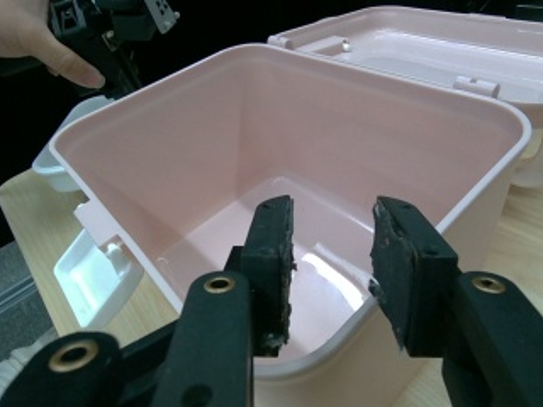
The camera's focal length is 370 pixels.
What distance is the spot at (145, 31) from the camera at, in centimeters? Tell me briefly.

32.9 cm.

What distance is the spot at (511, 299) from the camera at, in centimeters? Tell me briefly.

6.1 cm.

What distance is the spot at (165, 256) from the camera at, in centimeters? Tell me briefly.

30.6 cm.

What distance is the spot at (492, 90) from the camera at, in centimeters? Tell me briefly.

16.2 cm.

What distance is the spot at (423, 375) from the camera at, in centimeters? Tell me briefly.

19.9 cm.

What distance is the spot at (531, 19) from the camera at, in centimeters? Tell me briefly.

177.3 cm.

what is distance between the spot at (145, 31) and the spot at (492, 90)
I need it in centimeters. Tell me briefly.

About 28.7 cm, straight-line.

